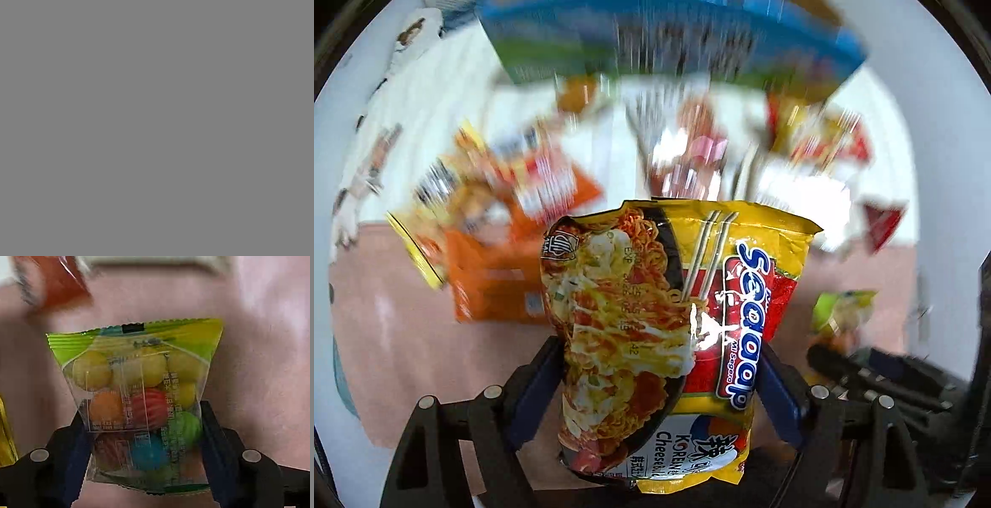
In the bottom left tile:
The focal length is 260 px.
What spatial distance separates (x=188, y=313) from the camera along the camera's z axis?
18.5 cm

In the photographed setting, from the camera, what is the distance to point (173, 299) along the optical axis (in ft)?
0.614

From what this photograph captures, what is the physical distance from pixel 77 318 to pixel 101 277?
0.041 metres

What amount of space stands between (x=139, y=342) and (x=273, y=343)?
4.66 inches

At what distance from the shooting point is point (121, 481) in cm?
10.8

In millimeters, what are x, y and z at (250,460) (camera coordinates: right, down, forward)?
(32, 27, 79)

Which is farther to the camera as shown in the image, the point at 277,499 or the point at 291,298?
the point at 291,298

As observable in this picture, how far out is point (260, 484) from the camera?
68mm

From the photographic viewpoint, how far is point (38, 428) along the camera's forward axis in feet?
0.761

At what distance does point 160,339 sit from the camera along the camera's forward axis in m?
0.105

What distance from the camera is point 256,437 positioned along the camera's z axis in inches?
7.29

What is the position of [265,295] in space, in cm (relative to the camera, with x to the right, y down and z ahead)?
(8.3, -6.1, 17.0)

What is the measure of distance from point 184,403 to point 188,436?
0.045 feet

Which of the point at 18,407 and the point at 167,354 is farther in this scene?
the point at 18,407

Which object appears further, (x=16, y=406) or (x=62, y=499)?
(x=16, y=406)

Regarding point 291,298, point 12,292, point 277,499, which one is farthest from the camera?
point 12,292

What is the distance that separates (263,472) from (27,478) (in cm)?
7.3

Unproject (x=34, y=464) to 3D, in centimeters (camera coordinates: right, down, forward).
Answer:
(-3.9, 2.9, 7.5)

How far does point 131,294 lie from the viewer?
19.4 cm

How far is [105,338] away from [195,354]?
1.51 inches

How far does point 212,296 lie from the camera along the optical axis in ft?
0.588

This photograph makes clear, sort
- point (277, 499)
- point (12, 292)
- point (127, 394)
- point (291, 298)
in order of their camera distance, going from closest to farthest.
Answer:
1. point (277, 499)
2. point (127, 394)
3. point (291, 298)
4. point (12, 292)

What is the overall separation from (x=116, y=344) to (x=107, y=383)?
16 mm
